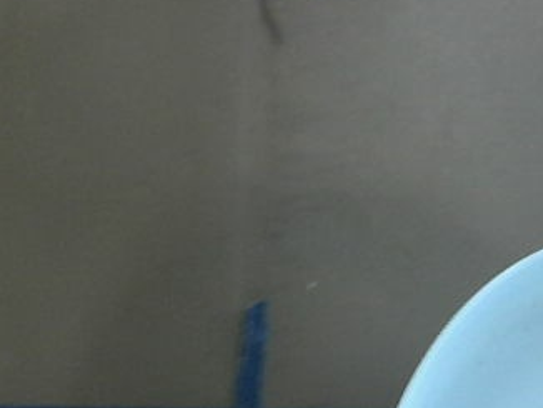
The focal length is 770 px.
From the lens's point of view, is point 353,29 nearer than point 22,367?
No

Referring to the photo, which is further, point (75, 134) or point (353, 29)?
point (353, 29)

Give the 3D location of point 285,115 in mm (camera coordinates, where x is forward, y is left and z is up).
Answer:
(294, -5, 34)

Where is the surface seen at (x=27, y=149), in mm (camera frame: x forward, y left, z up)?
(267, 83, 19)

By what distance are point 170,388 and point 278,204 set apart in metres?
0.07

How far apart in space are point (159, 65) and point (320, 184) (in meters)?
0.07

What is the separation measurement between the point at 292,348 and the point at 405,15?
0.15 metres

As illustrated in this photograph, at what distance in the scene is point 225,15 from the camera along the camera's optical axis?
30.7 centimetres

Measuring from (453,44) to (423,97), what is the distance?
0.03 meters

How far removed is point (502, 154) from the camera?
30.9 centimetres

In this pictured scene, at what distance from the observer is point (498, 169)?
30.5cm

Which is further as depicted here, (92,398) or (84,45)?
(84,45)

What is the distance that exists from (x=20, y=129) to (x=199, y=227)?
0.228ft

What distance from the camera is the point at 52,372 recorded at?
23.8 centimetres

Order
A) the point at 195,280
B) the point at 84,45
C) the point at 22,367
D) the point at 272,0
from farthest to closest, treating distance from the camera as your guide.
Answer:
the point at 272,0 > the point at 84,45 > the point at 195,280 > the point at 22,367

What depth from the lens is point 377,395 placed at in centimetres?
25.7

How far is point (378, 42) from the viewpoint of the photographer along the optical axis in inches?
12.50

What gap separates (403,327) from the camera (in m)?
0.27

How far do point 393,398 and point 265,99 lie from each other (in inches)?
4.71

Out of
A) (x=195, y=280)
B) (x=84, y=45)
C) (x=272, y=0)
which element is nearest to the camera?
(x=195, y=280)

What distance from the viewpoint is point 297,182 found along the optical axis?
0.28 meters

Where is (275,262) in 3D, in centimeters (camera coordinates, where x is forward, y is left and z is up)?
(26.8, -0.2, -2.0)

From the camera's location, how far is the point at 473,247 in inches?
11.35
